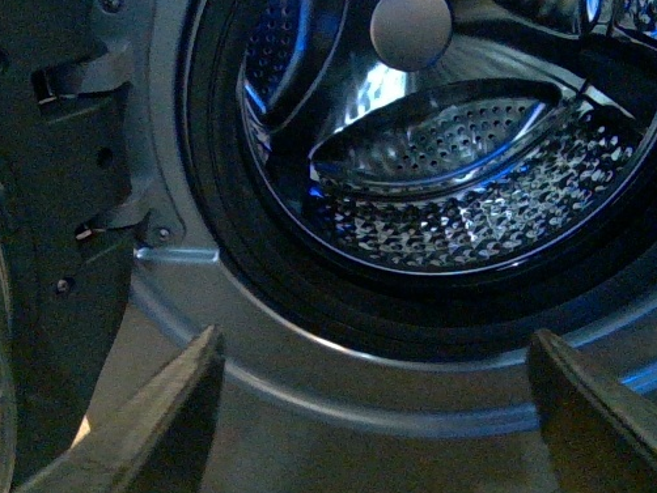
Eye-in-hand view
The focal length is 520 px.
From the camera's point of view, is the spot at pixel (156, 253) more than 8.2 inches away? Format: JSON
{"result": true}
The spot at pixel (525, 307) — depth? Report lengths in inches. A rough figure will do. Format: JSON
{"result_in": 16}
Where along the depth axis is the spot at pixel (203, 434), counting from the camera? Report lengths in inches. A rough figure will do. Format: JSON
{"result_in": 3}
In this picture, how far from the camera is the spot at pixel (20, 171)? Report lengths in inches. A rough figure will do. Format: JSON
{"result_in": 9}
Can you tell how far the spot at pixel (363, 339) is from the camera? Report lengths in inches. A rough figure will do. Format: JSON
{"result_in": 16}
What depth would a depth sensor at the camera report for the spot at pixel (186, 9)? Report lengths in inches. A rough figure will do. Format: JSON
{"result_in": 10}
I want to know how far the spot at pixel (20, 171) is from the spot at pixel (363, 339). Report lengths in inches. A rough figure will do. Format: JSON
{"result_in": 10}
